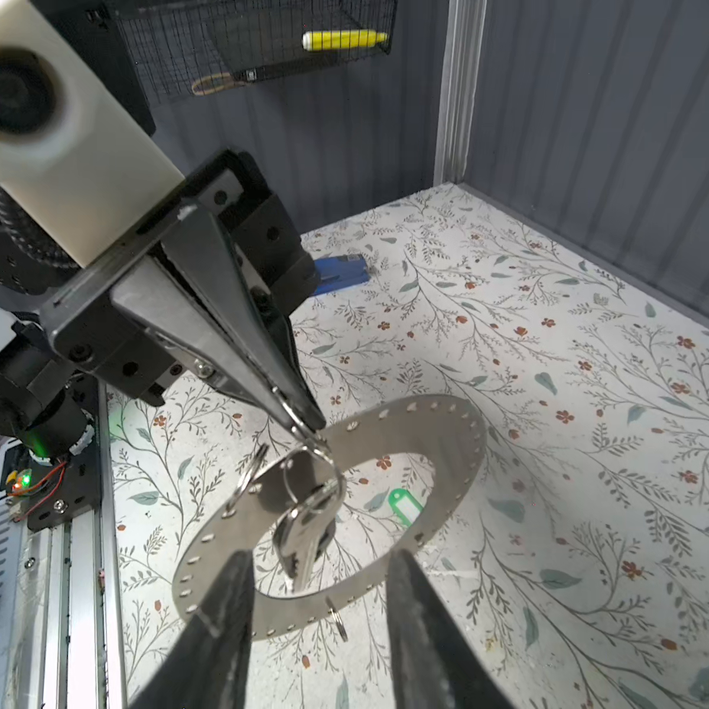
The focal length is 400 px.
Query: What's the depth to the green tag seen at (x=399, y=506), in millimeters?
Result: 380
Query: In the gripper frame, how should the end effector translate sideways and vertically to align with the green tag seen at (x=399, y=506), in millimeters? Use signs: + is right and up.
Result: +77, -212
